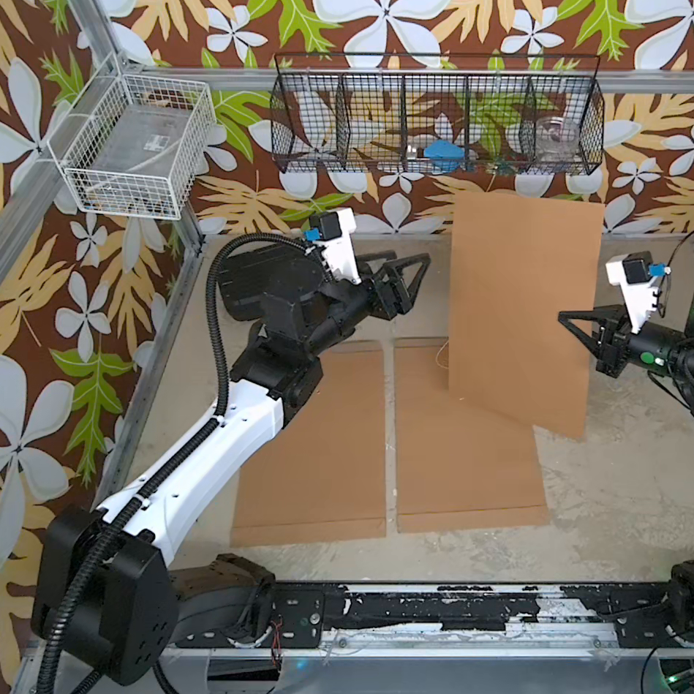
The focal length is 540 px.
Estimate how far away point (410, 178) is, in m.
1.162
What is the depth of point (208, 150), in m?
1.095
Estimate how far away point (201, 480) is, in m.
0.466
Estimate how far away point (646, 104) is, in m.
1.016
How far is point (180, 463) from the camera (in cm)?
47.0
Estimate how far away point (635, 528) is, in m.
0.843
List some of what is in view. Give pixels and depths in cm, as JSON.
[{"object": "black wire basket", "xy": [452, 114], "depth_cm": 101.1}, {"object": "blue object in basket", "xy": [445, 156], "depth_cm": 95.4}, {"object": "white wire basket", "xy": [155, 126], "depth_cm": 92.3}]
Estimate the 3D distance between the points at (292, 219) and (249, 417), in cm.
78.7
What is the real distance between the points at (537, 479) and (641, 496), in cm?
16.7
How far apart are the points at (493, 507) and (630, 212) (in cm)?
73.5
